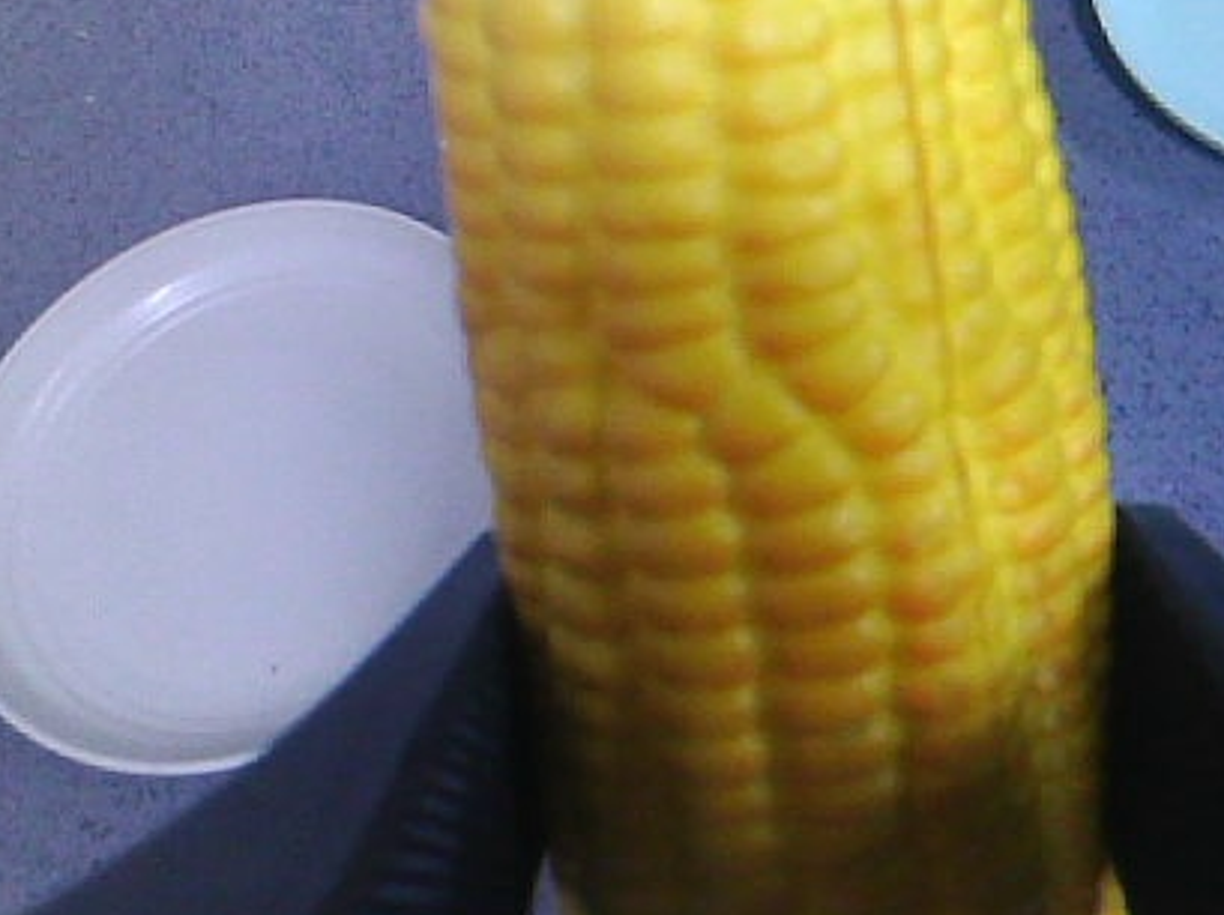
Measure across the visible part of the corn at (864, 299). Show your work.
True span: about 4.1 cm
Edges: (473, 354), (1081, 269)
Span in the image = sqrt((1081 - 473)^2 + (354 - 269)^2) = 614 px
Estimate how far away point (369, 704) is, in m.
0.089
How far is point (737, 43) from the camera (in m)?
0.085
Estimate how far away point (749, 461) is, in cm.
8.9
